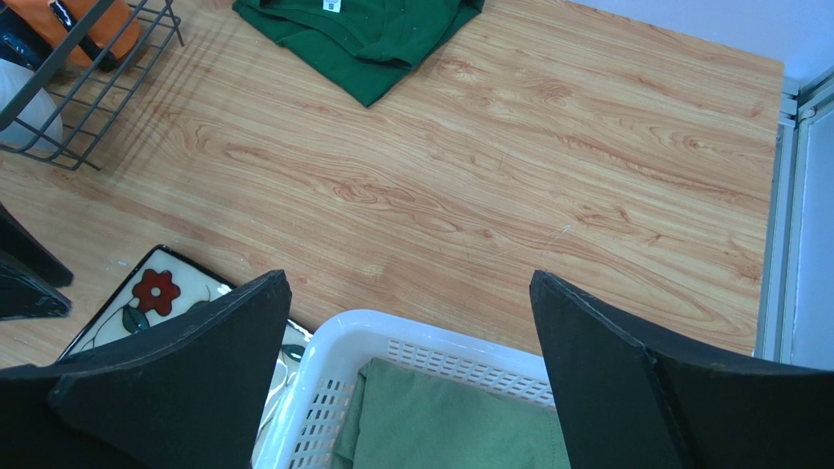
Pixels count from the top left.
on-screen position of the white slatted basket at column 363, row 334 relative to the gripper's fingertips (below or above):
below
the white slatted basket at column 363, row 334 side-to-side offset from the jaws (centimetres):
left by 3.2
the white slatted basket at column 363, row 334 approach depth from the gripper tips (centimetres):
4.5
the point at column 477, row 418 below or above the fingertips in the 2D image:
below
